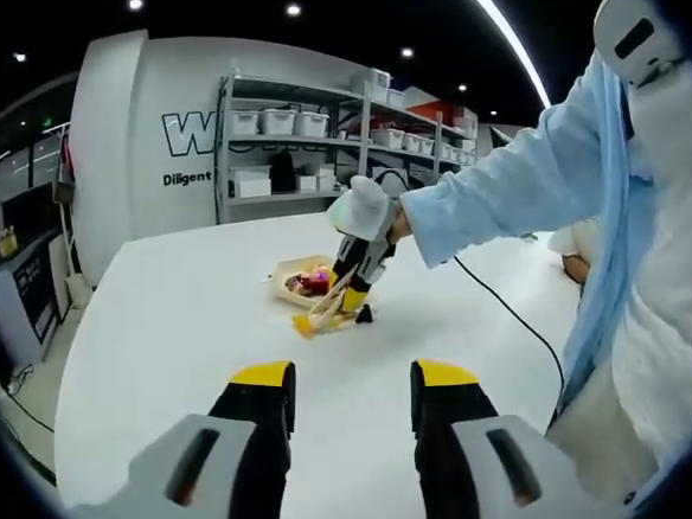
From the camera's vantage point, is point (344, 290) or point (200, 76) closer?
point (344, 290)

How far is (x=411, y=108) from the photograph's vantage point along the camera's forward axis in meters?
3.61

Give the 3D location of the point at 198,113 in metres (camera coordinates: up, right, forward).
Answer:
(1.498, -1.548, 1.935)

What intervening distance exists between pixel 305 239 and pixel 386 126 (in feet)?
10.27

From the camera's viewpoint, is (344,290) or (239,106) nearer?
(344,290)

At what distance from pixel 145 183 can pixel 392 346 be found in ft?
8.83

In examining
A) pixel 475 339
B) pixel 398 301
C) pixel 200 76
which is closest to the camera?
pixel 475 339

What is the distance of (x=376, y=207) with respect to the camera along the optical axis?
0.30m

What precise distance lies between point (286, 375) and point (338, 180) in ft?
10.52

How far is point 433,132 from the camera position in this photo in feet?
12.28

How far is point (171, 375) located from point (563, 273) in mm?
1113

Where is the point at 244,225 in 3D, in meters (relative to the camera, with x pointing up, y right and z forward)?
(0.141, -0.430, 0.996)

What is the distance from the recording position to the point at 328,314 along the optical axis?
15.98 inches

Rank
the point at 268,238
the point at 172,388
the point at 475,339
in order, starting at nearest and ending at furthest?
the point at 172,388 → the point at 475,339 → the point at 268,238

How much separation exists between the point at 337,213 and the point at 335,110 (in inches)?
122.69

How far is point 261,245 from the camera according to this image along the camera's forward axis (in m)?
0.77

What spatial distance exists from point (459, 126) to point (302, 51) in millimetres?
3329

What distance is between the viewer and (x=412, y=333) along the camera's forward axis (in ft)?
1.31

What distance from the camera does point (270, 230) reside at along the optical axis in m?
0.95

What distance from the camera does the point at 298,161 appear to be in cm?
278.7

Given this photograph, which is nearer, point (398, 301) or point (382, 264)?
point (382, 264)

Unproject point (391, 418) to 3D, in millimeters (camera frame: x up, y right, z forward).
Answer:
(-184, 51, 243)

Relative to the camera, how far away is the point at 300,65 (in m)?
2.36
